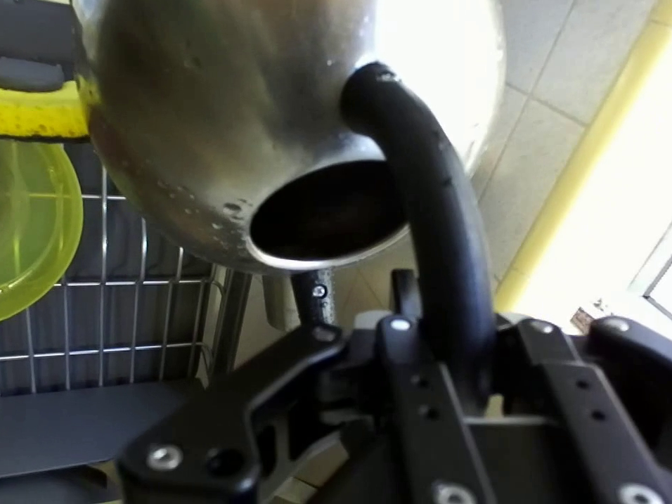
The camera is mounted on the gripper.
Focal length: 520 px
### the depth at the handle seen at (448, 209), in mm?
119

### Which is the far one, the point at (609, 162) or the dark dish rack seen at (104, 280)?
dark dish rack seen at (104, 280)

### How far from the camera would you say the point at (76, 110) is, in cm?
26.3

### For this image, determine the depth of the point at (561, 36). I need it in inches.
12.0

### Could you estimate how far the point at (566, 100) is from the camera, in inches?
11.9

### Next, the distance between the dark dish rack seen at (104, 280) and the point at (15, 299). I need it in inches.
3.5

